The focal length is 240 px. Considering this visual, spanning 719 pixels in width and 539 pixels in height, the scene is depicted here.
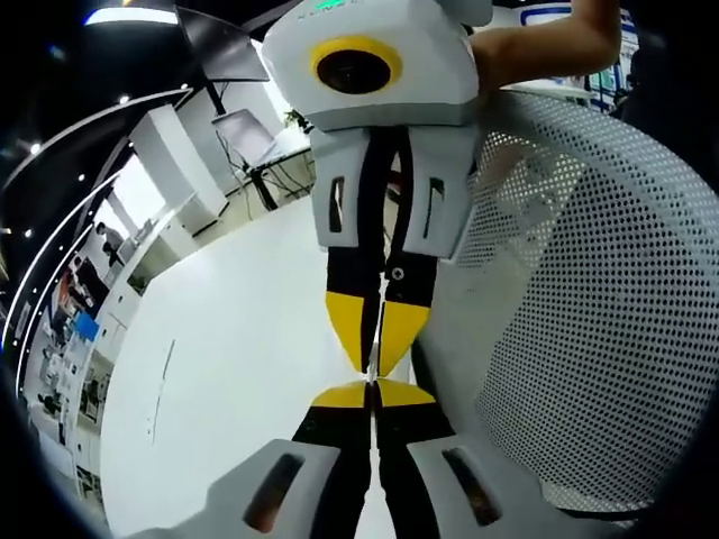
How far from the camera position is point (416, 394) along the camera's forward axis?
0.290 ft

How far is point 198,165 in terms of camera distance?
337.9 centimetres

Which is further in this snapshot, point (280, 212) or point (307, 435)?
point (280, 212)

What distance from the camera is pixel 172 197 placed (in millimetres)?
3202

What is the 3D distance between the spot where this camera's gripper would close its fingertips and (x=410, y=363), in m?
0.164

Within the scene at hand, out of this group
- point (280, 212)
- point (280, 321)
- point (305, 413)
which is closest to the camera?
point (305, 413)

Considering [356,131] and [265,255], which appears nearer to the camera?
[356,131]

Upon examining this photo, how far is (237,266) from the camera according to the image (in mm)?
569

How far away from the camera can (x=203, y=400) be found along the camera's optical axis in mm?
310

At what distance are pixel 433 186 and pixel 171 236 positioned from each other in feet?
11.740

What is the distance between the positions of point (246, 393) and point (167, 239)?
3.246 meters

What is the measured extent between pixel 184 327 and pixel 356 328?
601mm

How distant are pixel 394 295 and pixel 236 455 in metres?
0.347

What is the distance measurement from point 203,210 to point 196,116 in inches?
83.31

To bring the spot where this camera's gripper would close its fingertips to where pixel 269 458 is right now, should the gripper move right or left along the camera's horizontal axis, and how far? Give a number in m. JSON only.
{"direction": "left", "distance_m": 0.025}

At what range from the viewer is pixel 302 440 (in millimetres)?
61

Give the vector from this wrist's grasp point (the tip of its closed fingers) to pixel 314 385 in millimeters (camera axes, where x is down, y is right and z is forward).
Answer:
(101, -68, 162)

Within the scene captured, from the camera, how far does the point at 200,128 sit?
129.14 inches

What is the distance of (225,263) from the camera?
0.612m

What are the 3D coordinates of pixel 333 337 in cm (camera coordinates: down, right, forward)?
(9.4, -4.9, 33.2)

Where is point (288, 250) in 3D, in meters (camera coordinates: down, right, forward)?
(-0.048, -0.182, 0.528)

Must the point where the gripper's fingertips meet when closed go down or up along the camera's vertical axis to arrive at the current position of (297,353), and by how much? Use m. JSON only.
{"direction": "down", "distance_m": 0.071}

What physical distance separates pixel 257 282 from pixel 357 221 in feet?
1.484

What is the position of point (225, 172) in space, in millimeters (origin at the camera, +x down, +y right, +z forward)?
(-2096, -2992, 4064)

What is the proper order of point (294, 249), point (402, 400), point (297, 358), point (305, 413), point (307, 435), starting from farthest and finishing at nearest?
point (294, 249) → point (297, 358) → point (305, 413) → point (402, 400) → point (307, 435)

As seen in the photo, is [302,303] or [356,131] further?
[302,303]

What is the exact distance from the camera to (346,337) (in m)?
0.129
